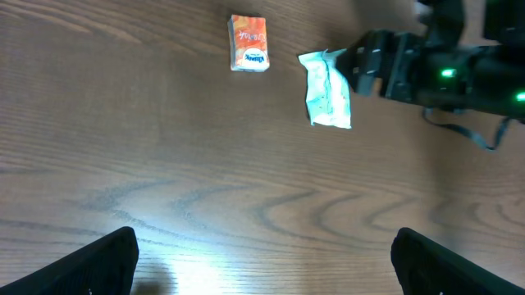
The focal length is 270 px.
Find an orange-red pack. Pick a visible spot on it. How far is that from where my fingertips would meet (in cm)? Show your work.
Where the fingertips would meet: at (261, 241), depth ≈ 9.5 cm
Orange-red pack: at (250, 61), depth ≈ 37.2 cm
Ahead = object depth − fingertip depth = 37.2 − 9.5 = 27.7 cm
Right of the fingertips ≈ -1.9 cm
Down from the fingertips ≈ -15.5 cm
Distance = √(ahead² + right² + down²) = √(27.7² + (-1.9)² + (-15.5)²) = 31.8 cm
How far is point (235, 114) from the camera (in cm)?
39.6
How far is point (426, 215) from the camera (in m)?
0.49
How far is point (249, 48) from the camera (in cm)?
37.2
